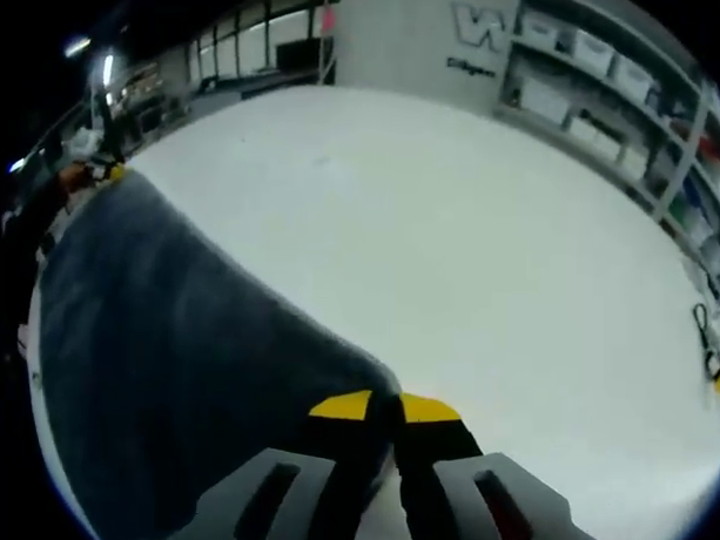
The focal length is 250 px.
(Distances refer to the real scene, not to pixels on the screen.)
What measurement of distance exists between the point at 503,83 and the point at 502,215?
7.121ft

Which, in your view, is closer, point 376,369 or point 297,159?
point 376,369

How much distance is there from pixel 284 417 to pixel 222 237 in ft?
0.55

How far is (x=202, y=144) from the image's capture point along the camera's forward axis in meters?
0.39

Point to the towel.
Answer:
[162,351]

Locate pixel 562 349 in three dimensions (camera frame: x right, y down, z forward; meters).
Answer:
(0.149, 0.058, 0.134)

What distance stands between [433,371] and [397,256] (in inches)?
3.56

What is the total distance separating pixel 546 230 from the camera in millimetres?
223

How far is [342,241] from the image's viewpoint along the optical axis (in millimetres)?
198

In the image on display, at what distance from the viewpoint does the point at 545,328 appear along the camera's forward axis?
0.15 meters

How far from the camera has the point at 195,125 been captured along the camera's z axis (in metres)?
0.55

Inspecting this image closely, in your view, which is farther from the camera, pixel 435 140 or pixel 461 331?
pixel 435 140

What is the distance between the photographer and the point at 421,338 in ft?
0.47

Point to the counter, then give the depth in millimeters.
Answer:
(479,247), 198 millimeters

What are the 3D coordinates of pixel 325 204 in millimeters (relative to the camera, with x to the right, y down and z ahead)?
(-33, -62, 230)

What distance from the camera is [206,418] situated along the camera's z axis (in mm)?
96

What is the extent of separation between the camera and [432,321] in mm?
153

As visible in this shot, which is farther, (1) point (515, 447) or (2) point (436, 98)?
(2) point (436, 98)

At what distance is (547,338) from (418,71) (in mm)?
2587
